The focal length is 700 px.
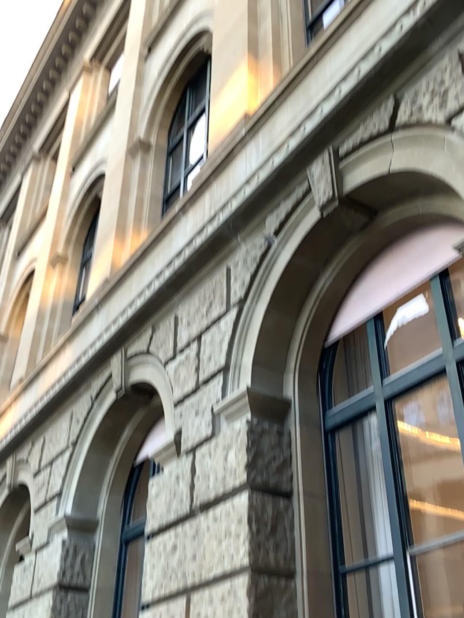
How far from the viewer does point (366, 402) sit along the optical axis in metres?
4.77

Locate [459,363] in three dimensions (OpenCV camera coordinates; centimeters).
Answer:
(130, 31, 399)

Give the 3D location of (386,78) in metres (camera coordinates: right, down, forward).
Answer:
(1.04, -1.54, 4.67)

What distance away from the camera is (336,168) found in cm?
495

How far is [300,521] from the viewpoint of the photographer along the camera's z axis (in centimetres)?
459

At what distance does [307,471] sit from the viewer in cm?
477

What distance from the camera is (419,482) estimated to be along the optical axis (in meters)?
4.23

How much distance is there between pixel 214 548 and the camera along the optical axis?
4700mm

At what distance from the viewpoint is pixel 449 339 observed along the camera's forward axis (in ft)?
13.8

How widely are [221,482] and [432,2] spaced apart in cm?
341

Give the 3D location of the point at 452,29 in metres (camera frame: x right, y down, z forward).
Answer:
(1.32, -1.67, 4.15)

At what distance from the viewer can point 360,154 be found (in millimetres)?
4706

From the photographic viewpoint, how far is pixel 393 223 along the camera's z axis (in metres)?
4.78
